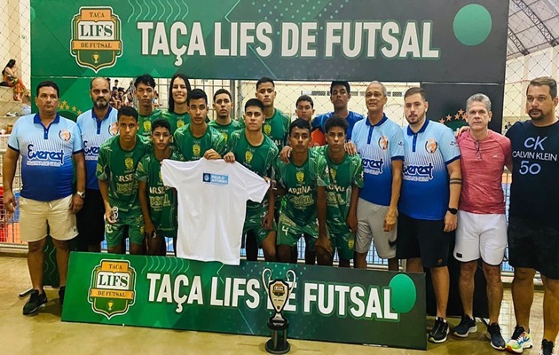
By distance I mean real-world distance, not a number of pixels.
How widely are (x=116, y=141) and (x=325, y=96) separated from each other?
5.04m

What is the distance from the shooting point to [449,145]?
11.9 ft

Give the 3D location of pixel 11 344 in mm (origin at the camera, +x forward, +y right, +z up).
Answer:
(3471, -2037, -1274)

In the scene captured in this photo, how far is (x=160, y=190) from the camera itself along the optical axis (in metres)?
3.92

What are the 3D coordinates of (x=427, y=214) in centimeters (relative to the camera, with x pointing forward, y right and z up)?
(368, 119, -30)

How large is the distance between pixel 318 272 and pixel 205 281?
0.94 m

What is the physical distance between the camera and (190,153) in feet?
12.7

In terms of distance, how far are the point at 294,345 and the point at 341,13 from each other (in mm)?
2878

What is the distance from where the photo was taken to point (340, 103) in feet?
14.0

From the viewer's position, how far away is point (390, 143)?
3773 mm

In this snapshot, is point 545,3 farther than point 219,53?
Yes

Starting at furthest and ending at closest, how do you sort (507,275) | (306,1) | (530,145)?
1. (507,275)
2. (306,1)
3. (530,145)

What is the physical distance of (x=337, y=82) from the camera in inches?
166

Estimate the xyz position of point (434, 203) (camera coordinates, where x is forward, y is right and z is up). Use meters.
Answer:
(3.67, 1.25, -0.21)

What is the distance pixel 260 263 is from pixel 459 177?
174cm

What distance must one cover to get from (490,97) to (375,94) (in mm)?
1093

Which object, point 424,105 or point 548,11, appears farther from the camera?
point 548,11

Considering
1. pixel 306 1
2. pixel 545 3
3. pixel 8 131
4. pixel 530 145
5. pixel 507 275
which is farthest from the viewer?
pixel 545 3

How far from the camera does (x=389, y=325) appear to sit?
3545 mm

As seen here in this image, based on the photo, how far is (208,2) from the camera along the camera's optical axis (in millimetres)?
4289

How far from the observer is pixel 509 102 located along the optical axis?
17953mm

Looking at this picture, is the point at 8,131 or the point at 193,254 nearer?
the point at 193,254

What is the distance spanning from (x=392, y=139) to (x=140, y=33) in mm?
2594
